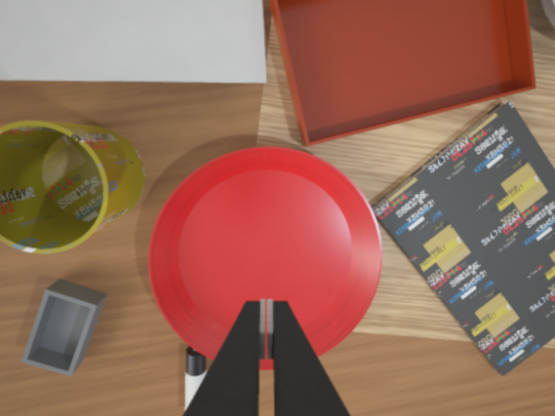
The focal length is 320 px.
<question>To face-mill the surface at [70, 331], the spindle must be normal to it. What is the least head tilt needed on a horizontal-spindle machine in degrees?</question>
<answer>Approximately 90°</answer>
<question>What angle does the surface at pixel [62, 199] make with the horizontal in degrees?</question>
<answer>Approximately 0°</answer>
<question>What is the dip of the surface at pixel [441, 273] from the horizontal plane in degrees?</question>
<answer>Approximately 0°</answer>
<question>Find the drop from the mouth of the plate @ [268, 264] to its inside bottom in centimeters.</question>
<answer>Approximately 2 cm</answer>
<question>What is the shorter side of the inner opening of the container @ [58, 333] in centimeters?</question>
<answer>Approximately 3 cm</answer>
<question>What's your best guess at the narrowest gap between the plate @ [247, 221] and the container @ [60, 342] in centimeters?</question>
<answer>Approximately 5 cm</answer>
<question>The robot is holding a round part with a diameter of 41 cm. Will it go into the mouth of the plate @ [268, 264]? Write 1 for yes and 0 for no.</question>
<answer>0</answer>
